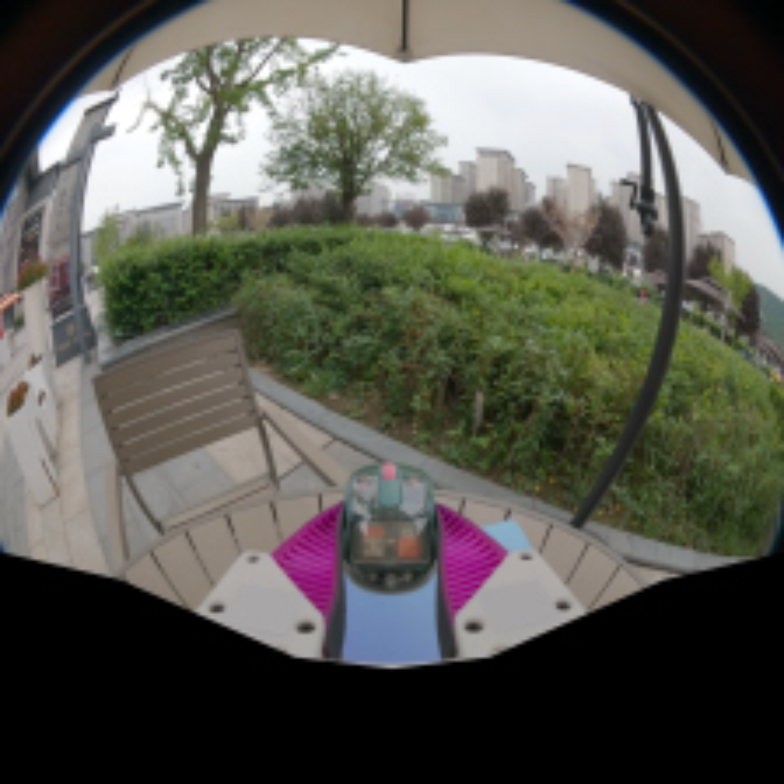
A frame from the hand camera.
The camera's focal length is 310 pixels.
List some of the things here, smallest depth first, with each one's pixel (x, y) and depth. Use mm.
light blue paper: [505, 533], 367 mm
brown slatted chair: [197, 390], 716 mm
green hedge: [169, 281], 2218 mm

